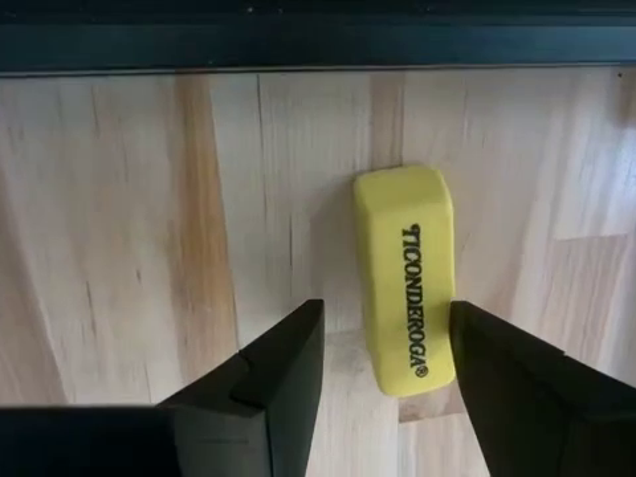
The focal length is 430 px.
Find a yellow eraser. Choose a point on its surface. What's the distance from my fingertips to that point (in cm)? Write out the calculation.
Where the fingertips would meet: pixel (387, 317), depth ≈ 11.0 cm
Yellow eraser: pixel (404, 284), depth ≈ 10.5 cm
Ahead = object depth - fingertip depth = 10.5 - 11.0 = -0.5 cm
Right of the fingertips ≈ 0.4 cm
Down from the fingertips ≈ -0.9 cm
Straight-line distance = sqrt(ahead^2 + right^2 + down^2) = sqrt((-0.5)^2 + 0.4^2 + (-0.9)^2) = 1.1 cm
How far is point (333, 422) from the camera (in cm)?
13.1
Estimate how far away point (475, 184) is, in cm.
11.7
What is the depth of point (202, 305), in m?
0.110
